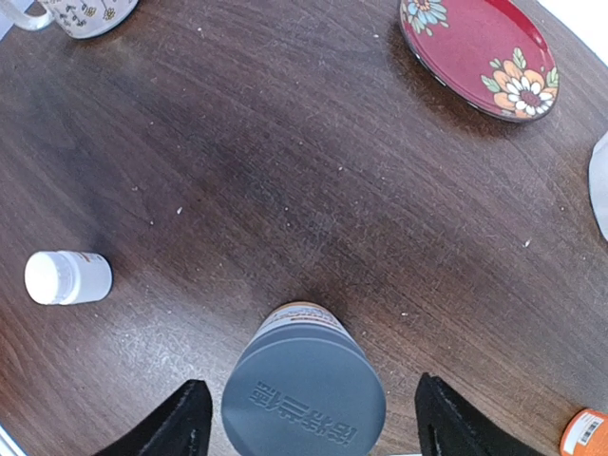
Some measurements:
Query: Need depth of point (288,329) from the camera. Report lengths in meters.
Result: About 0.099 meters.
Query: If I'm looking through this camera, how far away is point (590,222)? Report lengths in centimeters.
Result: About 21.1 centimeters.
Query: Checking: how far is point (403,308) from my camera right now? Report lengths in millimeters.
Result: About 197 millimeters.
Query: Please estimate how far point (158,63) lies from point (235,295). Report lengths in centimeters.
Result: About 19.0 centimeters.
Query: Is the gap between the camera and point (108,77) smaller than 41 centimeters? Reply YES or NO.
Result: YES.
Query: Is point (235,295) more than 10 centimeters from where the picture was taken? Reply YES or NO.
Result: YES.
